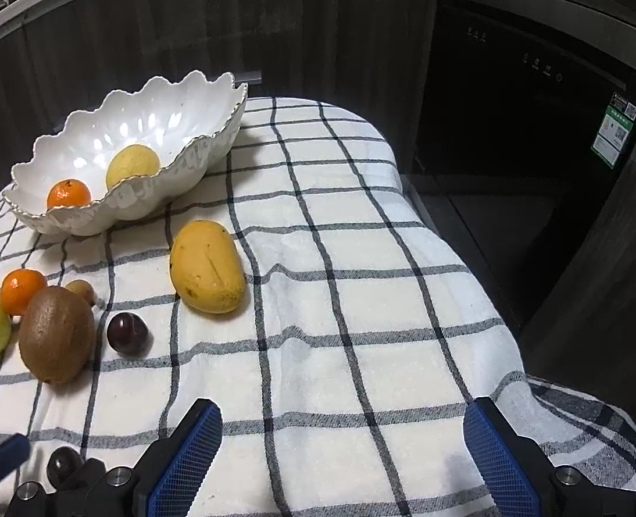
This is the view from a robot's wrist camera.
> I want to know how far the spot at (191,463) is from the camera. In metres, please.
Approximately 0.08 metres.
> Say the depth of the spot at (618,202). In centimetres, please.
30 centimetres from the camera.
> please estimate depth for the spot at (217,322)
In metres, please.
The spot at (217,322) sits about 0.23 metres away.
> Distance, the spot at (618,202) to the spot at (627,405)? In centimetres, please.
My estimate is 25 centimetres.
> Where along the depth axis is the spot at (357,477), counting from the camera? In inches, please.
Its depth is about 6 inches.
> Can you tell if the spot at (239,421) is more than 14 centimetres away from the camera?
yes
